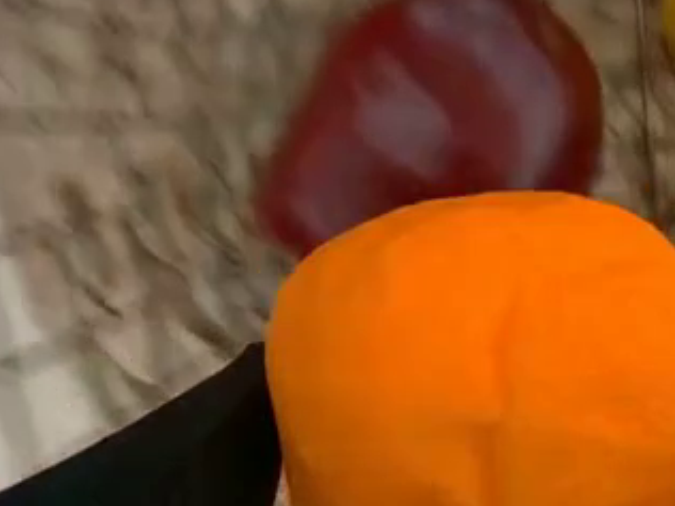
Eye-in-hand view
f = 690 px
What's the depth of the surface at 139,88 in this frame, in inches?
Roughly 8.9 in.
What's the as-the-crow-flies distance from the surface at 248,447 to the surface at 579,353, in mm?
Roughly 42 mm.
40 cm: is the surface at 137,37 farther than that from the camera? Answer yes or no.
No.
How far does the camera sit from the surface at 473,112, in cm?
Roughly 14.7 cm.
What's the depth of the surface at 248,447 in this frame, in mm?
Roughly 88 mm.
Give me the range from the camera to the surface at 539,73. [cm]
Roughly 14.7 cm.
